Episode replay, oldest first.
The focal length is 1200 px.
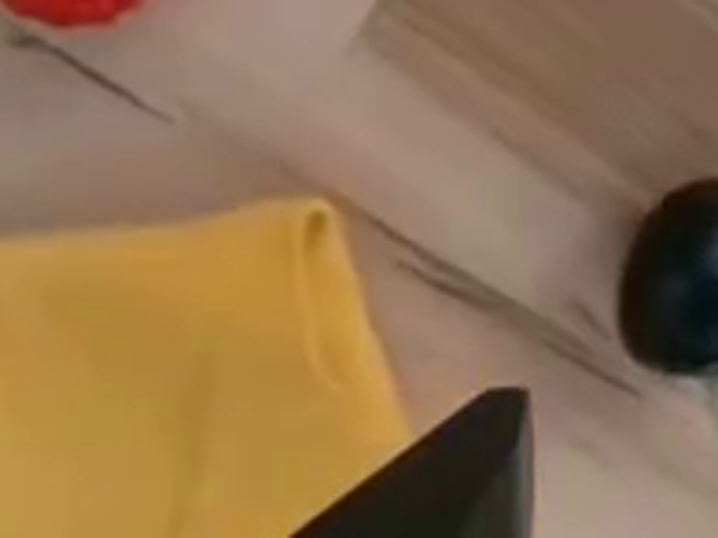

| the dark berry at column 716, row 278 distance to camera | 14.2 centimetres |
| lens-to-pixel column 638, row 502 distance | 17.6 centimetres |
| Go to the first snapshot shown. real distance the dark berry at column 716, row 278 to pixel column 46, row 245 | 8.4 centimetres |
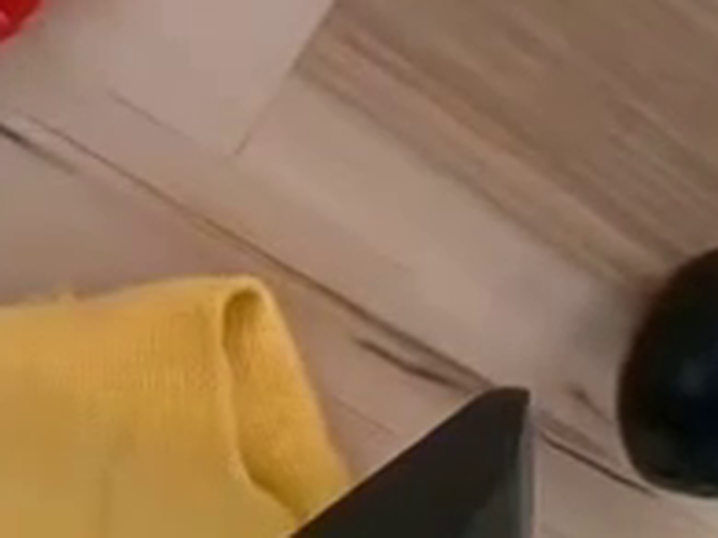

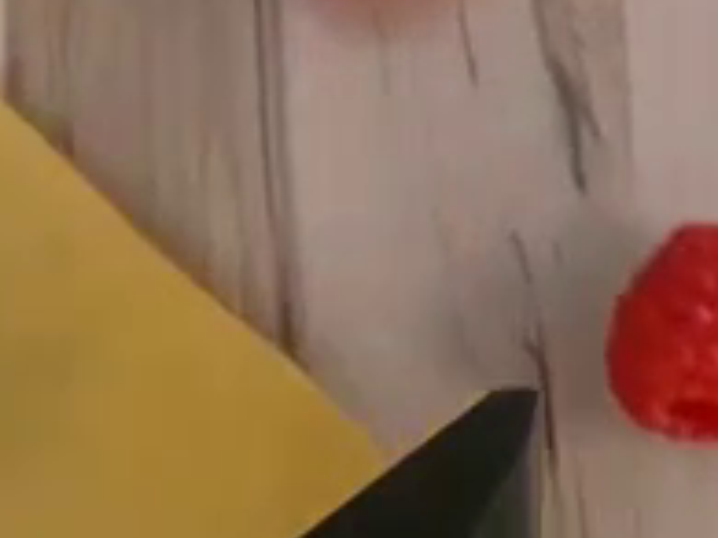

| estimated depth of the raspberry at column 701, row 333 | 13.4 centimetres |
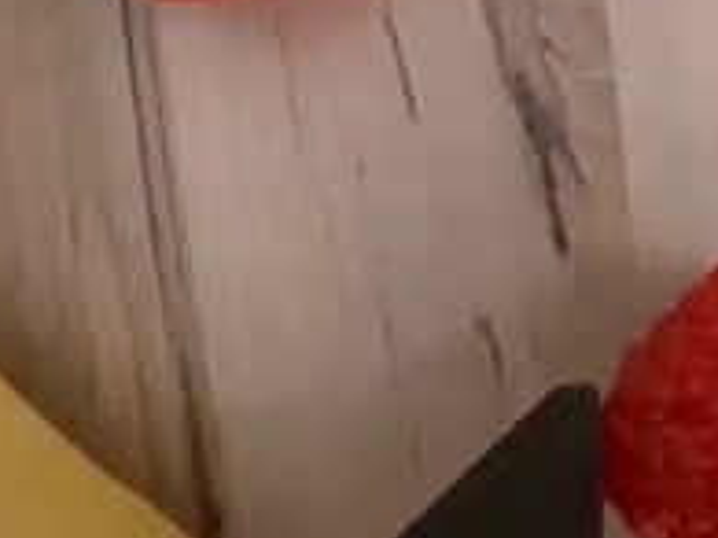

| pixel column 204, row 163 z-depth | 13.2 centimetres |
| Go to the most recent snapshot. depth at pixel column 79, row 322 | 13.6 centimetres |
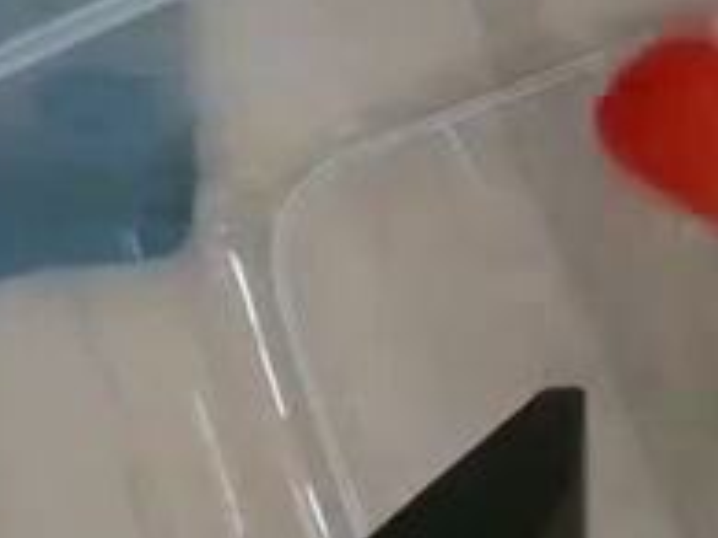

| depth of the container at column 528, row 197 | 17.6 centimetres |
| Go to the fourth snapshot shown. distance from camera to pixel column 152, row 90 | 13.4 centimetres |
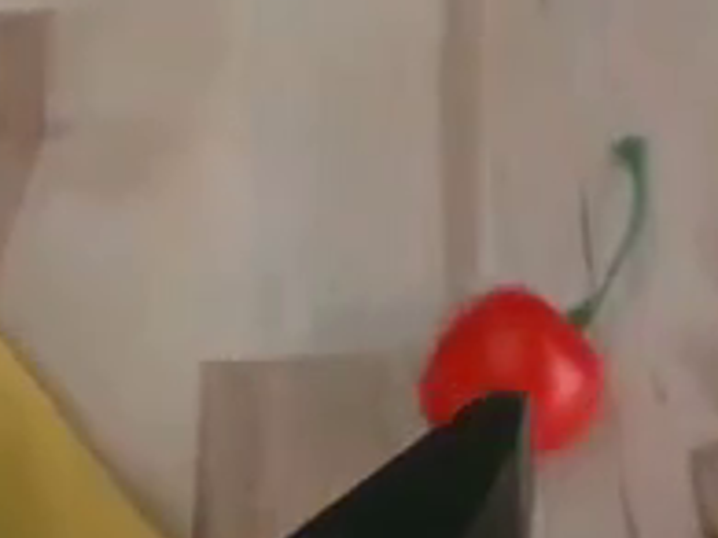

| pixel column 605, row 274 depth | 17.9 centimetres |
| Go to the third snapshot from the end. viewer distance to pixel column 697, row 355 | 10.0 centimetres |
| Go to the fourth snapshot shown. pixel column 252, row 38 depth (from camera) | 13.0 centimetres |
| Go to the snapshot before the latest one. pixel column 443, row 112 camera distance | 18.0 centimetres |
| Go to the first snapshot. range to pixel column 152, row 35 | 16.2 centimetres |
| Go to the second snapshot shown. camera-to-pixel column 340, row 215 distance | 13.3 centimetres |
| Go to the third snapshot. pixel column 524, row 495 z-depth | 9.2 centimetres |
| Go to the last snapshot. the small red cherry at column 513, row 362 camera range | 16.0 centimetres |
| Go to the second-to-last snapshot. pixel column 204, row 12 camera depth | 19.3 centimetres |
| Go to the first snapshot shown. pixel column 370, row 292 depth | 17.1 centimetres |
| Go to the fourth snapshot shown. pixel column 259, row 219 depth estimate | 13.0 centimetres |
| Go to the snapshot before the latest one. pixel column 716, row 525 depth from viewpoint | 17.0 centimetres |
